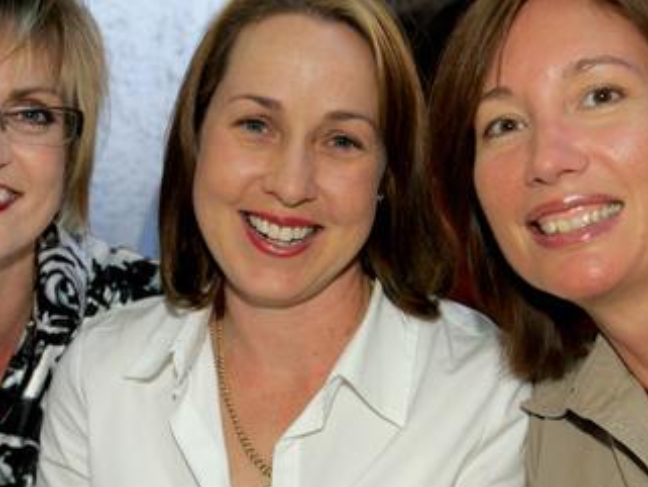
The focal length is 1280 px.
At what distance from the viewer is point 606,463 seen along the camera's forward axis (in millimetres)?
1613

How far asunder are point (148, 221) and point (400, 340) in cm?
138

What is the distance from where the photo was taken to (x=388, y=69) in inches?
69.9

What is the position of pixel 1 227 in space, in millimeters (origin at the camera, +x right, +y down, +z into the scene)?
(-510, -26, 2010)

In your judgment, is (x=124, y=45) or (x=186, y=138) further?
(x=124, y=45)

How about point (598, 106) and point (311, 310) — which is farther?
point (311, 310)

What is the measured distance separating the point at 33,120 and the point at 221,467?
69 centimetres

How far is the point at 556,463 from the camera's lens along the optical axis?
1636 mm

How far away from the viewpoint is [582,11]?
1561 millimetres

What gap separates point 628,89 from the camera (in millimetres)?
1518

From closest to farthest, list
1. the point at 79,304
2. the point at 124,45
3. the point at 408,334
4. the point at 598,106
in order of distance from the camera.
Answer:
the point at 598,106
the point at 408,334
the point at 79,304
the point at 124,45

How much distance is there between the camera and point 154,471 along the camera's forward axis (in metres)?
1.75

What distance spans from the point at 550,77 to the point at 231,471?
69cm

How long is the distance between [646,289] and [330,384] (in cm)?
45

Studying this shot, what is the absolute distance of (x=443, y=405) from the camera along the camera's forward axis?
173 centimetres

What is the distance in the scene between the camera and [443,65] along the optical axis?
66.0 inches

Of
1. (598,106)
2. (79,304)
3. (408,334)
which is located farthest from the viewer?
(79,304)

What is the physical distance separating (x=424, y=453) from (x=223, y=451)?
0.90ft

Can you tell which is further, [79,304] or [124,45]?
[124,45]

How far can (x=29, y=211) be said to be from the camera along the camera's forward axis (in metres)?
2.04

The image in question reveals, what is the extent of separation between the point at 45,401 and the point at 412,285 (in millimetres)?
615

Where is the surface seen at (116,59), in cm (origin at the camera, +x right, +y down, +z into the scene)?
(-48, -43, 297)

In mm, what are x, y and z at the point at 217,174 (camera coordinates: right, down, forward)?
(-148, -95, 1766)
